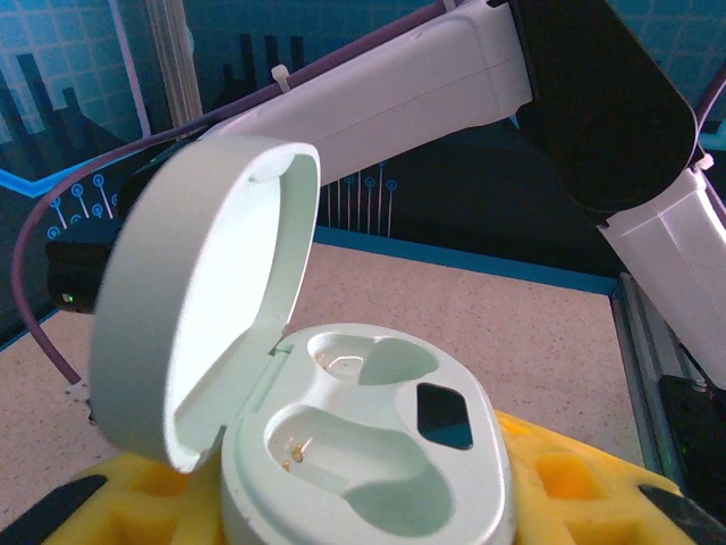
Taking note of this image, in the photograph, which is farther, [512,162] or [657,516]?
[512,162]

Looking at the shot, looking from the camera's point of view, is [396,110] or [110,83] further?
[110,83]

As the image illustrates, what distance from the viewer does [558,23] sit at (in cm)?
18.8

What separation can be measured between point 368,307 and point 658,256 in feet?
1.23

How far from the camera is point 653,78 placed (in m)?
0.20

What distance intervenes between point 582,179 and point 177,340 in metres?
0.23

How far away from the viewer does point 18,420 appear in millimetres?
440

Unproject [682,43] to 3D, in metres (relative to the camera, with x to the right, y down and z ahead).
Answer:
(0.362, -0.259, 0.496)

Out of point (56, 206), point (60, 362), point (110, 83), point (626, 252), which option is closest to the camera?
point (626, 252)

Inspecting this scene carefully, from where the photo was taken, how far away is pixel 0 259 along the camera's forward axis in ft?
1.74

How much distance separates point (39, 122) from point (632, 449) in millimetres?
755

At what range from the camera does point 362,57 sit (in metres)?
0.23

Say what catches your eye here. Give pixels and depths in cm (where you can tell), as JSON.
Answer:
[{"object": "lid", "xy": [192, 295]}, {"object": "charging case", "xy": [374, 454], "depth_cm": 6.0}]

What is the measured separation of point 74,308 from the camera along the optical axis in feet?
1.01

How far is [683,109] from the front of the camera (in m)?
0.20

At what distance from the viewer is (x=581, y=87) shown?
201 millimetres

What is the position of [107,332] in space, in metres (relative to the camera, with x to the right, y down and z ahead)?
(-0.025, 0.006, 0.043)

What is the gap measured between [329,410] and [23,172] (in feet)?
2.10
